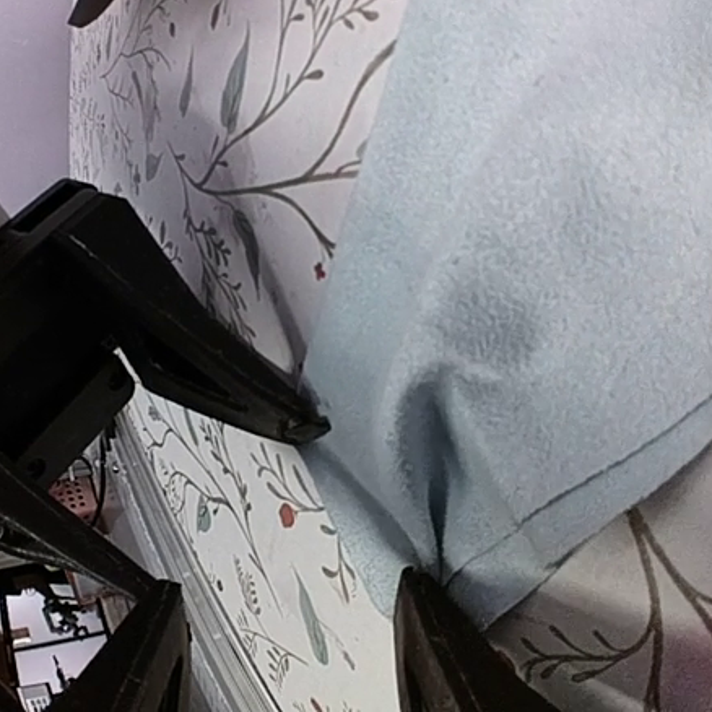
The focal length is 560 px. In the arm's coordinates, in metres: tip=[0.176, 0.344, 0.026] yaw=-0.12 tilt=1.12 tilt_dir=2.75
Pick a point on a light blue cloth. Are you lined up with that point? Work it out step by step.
Light blue cloth: pixel (566, 288)
Going straight down, the gripper lands at: (382, 569)
Gap right in the image ≈ 0.034 m
Gap up in the image ≈ 0.061 m
Image right, in the arm's axes = (cos(yaw), sin(yaw)) = (cos(-0.12), sin(-0.12)) = (0.993, -0.120)
Image up, in the arm's axes = (-sin(yaw), cos(yaw)) = (0.120, 0.993)
Move = gap right × image right + gap up × image up = 0.034 × (0.993, -0.120) + 0.061 × (0.120, 0.993) = (0.041, 0.056) m
Target = tip + move = (0.176, 0.344) + (0.041, 0.056) = (0.217, 0.400) m
Length of the move = √(0.041² + 0.056²) = 0.069 m
Lined up (within 0.02 m)? 0.069 ≥ 0.02, so no
